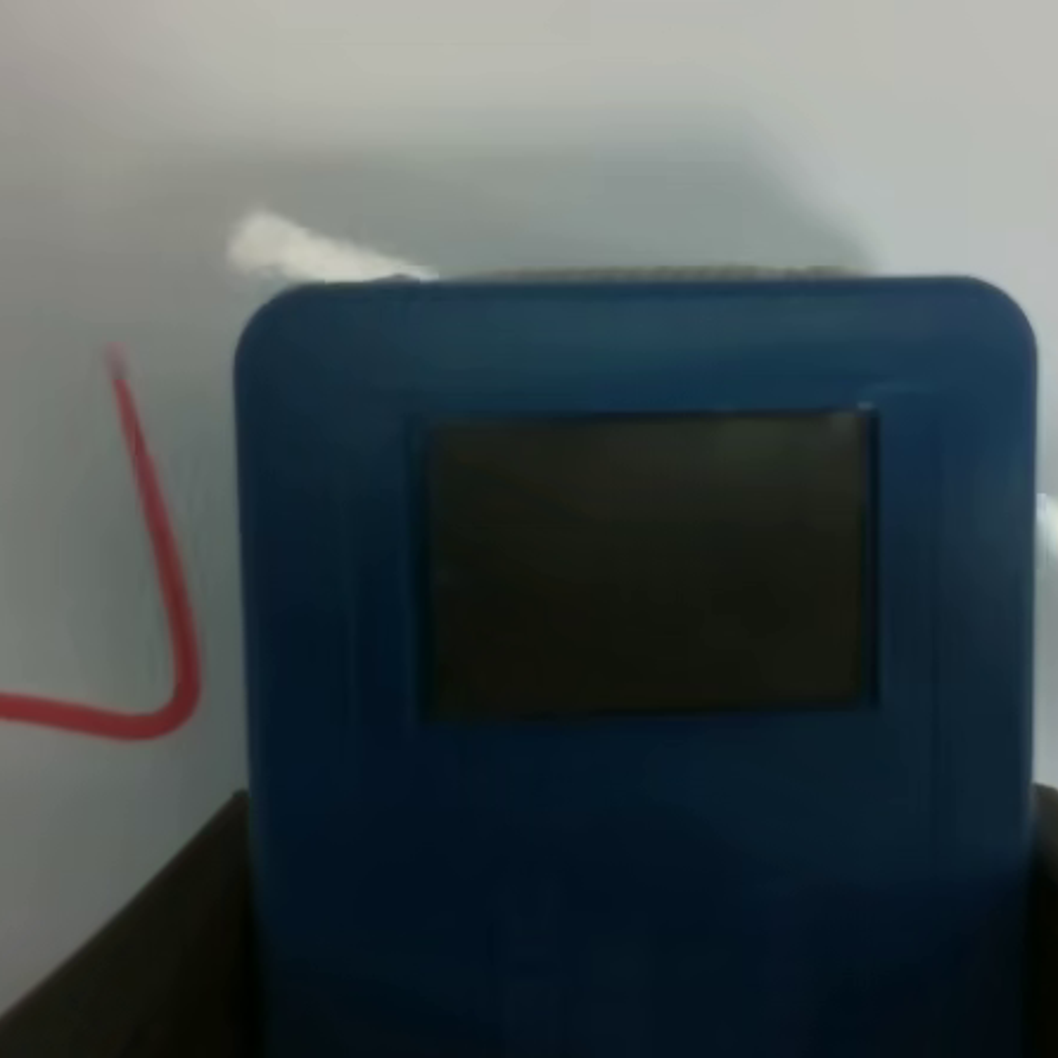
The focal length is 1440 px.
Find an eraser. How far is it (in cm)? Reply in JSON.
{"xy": [636, 715], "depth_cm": 9.4}
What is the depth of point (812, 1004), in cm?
9.8
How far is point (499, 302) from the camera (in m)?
0.092
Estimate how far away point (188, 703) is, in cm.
14.7
